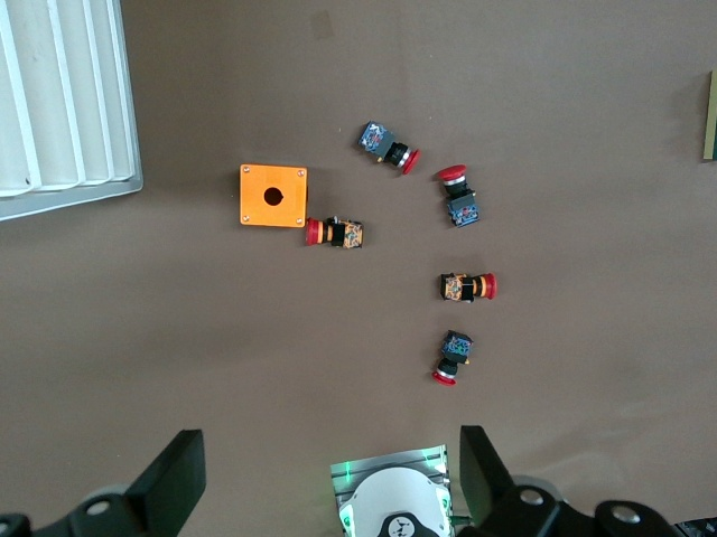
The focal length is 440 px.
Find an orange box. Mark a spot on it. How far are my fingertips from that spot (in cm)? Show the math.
Where the fingertips would meet: at (334, 437), depth ≈ 16.4 cm
Orange box: at (272, 190), depth ≈ 52.6 cm
Forward = object depth − fingertip depth = 52.6 − 16.4 = 36.2 cm
Right of the fingertips ≈ -9.8 cm
Down from the fingertips ≈ -16.2 cm
Distance = √(forward² + right² + down²) = √(36.2² + (-9.8)² + (-16.2)²) = 40.9 cm
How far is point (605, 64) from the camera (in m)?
0.572
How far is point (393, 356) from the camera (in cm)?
66.2
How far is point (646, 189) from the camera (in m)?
0.626
